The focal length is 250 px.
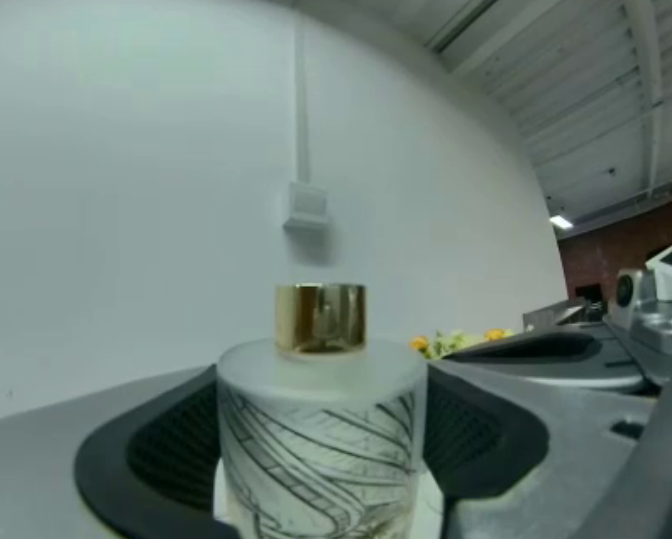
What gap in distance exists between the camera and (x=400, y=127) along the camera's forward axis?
762 mm

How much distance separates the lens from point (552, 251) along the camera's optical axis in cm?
136.0

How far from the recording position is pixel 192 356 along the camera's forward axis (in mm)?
354

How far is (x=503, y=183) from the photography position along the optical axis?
113.2 centimetres

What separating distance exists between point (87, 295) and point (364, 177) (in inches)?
24.62

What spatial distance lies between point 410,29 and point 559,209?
3.491m

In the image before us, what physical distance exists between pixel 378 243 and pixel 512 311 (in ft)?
2.276

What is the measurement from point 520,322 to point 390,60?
3.999 ft

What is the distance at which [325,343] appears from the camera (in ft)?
0.243

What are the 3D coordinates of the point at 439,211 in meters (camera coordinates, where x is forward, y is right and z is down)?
(0.763, 0.327, -0.180)

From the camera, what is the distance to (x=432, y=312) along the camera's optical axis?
2.127ft

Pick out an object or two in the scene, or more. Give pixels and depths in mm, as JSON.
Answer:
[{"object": "gold cap", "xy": [319, 319], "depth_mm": 73}, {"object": "small bottle", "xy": [324, 475], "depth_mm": 62}]

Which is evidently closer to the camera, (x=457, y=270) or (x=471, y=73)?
(x=457, y=270)

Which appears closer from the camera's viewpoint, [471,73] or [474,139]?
[474,139]

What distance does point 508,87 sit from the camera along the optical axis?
1.362 meters

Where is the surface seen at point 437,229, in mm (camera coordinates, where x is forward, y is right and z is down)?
(734, 305, -116)

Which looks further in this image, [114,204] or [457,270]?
[457,270]

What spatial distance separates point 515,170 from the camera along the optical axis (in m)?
1.302
